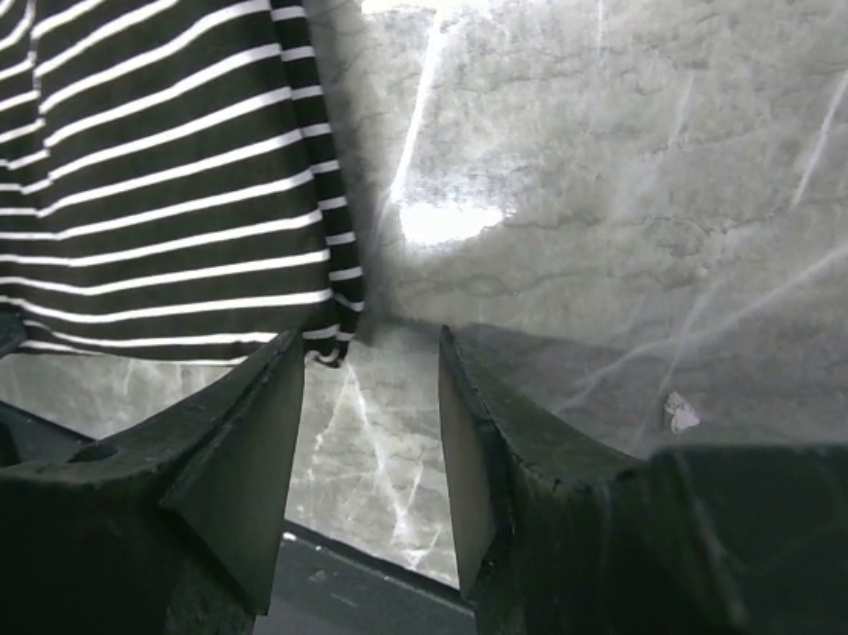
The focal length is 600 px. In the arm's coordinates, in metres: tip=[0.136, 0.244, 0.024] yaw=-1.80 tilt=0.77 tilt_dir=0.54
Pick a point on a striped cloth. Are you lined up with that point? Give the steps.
Striped cloth: pixel (124, 63)
Where the gripper would land if it went straight down: (402, 327)
Gap right in the image ≈ -0.075 m
Gap up in the image ≈ 0.067 m
Image right, in the arm's axes = (cos(yaw), sin(yaw)) = (cos(-1.80), sin(-1.80)) = (-0.227, -0.974)
Image up, in the arm's axes = (-sin(yaw), cos(yaw)) = (0.974, -0.227)
Move = gap right * image right + gap up * image up = -0.075 * (-0.227, -0.974) + 0.067 * (0.974, -0.227) = (0.082, 0.058) m
Goal = tip + move = (0.136, 0.244) + (0.082, 0.058) = (0.218, 0.302) m
Length of the move = sqrt(0.082^2 + 0.058^2) = 0.100 m
Lined up (within 0.02 m)? 0.100 >= 0.02, so no
